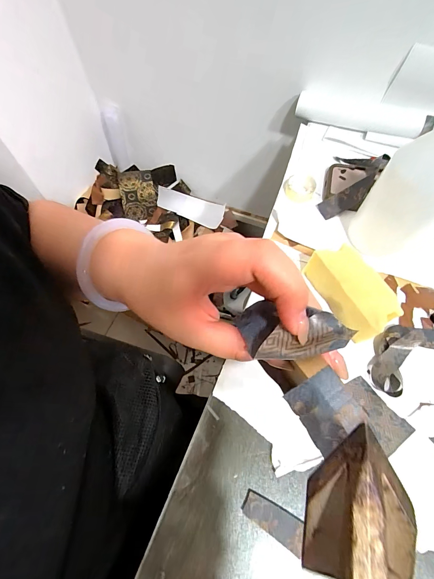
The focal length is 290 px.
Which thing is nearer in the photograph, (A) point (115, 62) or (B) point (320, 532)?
(B) point (320, 532)

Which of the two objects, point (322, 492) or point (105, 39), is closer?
point (322, 492)

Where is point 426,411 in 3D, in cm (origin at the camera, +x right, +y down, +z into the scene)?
(21.6, 12.6, 29.9)

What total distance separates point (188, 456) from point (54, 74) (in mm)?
672

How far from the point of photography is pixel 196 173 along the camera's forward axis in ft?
2.55

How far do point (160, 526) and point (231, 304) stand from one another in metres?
0.59

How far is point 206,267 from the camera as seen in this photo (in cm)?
15.2

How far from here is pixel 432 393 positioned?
1.005ft

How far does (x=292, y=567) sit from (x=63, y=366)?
0.26m

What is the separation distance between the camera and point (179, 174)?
797 millimetres

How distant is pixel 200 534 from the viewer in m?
0.27

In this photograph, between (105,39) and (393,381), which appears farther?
(105,39)

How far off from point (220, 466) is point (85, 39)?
689 millimetres

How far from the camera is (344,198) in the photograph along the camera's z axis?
0.39 m

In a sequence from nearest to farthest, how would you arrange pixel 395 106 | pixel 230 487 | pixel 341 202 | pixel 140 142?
pixel 230 487, pixel 341 202, pixel 395 106, pixel 140 142

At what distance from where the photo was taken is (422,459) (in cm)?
28.2

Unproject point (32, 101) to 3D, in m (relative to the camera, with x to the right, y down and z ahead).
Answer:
(-0.347, -0.354, 0.548)

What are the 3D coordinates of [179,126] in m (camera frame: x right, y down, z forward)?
(-0.079, -0.350, 0.622)

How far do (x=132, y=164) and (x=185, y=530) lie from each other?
0.83m

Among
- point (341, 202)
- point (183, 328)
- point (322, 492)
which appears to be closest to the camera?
point (322, 492)

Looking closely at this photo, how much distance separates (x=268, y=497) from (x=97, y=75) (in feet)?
2.46

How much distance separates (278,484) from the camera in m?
0.28

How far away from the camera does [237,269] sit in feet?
0.46
